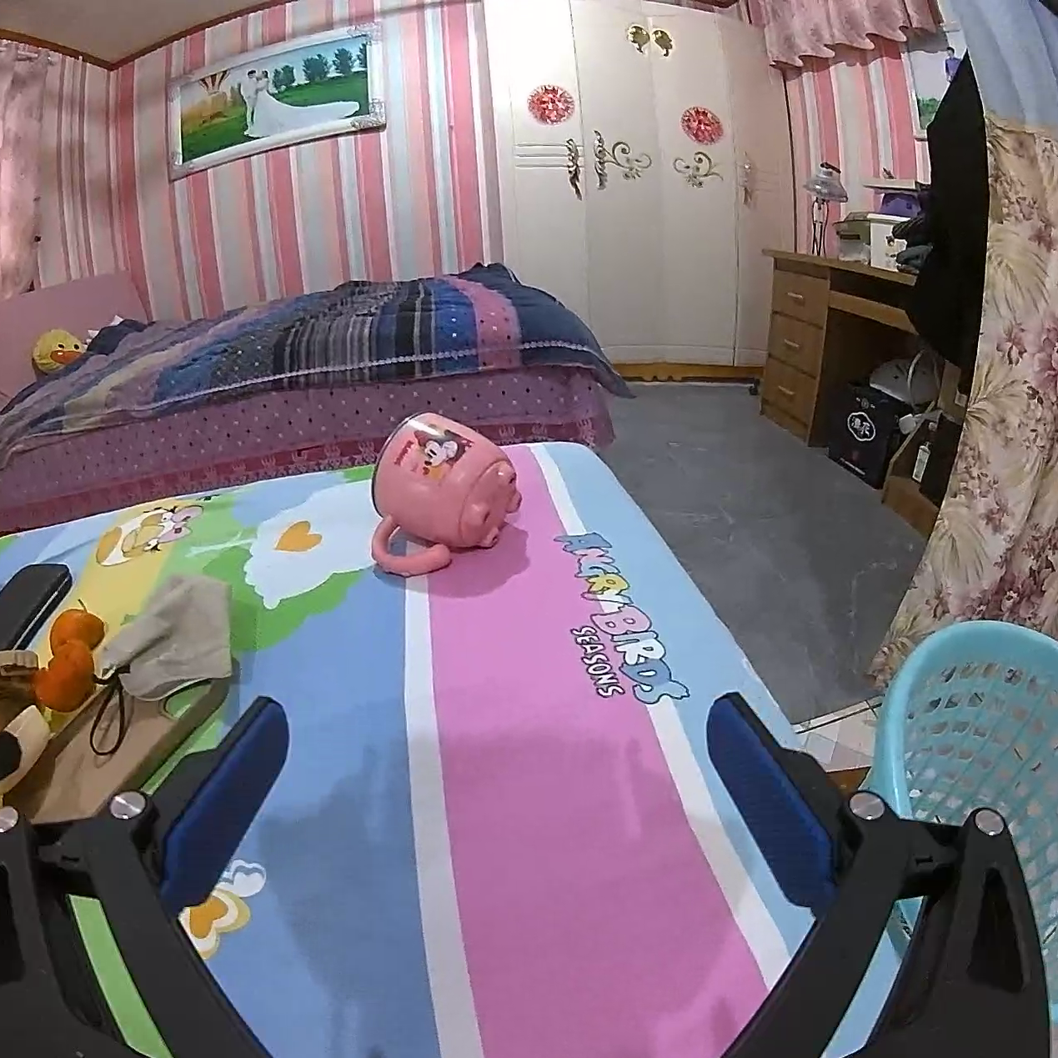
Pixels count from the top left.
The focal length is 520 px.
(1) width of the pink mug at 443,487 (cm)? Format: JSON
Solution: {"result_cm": 9.0}
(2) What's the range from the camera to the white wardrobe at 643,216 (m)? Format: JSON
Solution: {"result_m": 1.975}
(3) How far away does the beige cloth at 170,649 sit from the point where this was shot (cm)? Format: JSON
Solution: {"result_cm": 22.6}
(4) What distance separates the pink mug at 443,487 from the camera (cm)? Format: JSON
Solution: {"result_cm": 29.2}
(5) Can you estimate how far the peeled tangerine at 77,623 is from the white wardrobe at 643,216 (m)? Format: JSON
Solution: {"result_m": 2.547}
